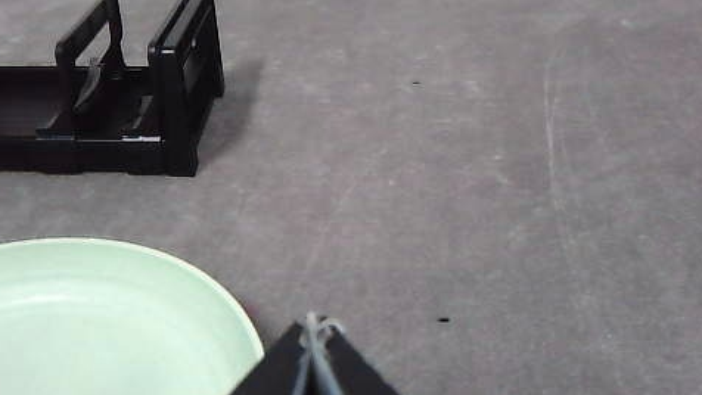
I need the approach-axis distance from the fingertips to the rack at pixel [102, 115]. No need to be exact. 12 in from the fingertips.
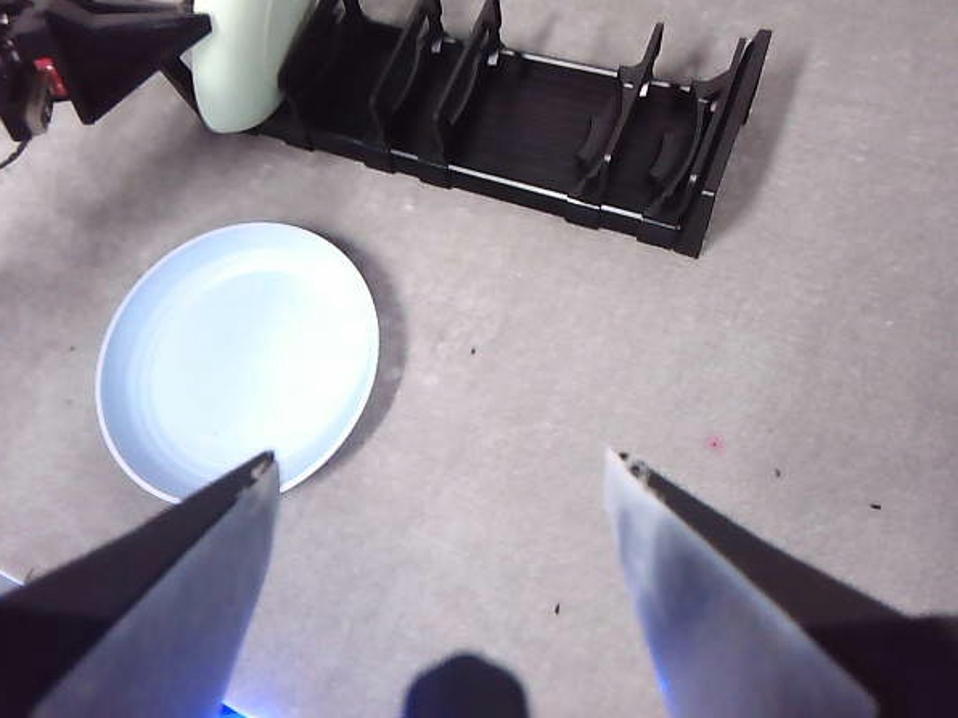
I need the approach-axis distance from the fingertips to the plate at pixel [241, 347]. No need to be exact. 14 in from the fingertips.
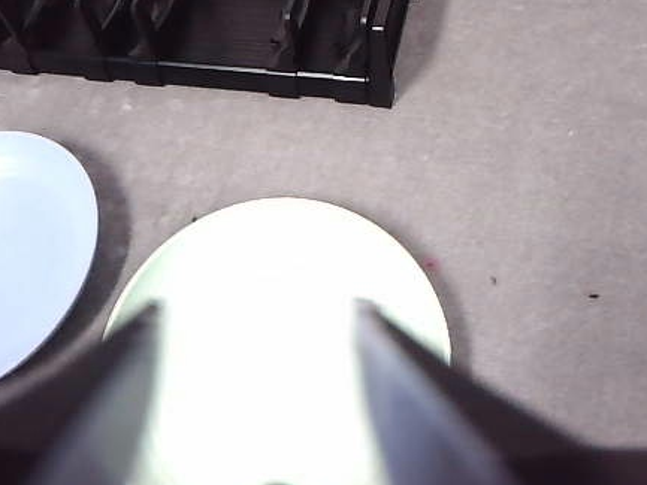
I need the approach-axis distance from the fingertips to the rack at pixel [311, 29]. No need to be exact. 16 in from the fingertips.
